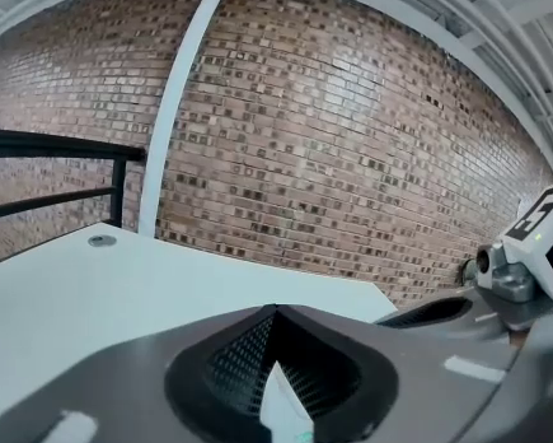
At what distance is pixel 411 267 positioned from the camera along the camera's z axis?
1.278m

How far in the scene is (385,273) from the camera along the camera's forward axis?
126.8 cm

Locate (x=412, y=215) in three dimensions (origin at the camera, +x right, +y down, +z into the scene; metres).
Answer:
(0.951, -0.033, 1.178)

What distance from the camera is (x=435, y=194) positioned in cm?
115.4

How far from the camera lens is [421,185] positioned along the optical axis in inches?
44.54

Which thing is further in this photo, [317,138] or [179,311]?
[317,138]

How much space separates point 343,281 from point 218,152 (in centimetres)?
91.9

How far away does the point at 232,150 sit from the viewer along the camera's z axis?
102.1 cm

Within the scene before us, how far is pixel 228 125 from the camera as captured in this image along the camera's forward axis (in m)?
0.985

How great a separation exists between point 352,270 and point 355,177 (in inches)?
24.43

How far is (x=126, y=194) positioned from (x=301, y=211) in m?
1.115

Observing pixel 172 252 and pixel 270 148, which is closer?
pixel 172 252

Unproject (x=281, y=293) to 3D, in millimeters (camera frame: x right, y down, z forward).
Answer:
(11, 151, 389)

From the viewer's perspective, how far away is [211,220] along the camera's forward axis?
110.7cm

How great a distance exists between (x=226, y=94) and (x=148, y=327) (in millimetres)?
1135

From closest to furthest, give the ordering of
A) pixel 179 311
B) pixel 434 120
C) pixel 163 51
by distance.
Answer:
pixel 179 311, pixel 163 51, pixel 434 120

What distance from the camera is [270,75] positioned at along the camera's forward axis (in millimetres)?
931

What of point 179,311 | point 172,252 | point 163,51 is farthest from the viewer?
point 163,51

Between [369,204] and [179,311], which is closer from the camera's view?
[179,311]

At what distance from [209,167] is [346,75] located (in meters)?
0.995

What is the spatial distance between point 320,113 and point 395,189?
26.77 inches

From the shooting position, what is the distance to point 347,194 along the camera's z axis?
1.118 m

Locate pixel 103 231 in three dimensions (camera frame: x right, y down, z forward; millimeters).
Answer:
(-439, 28, 390)
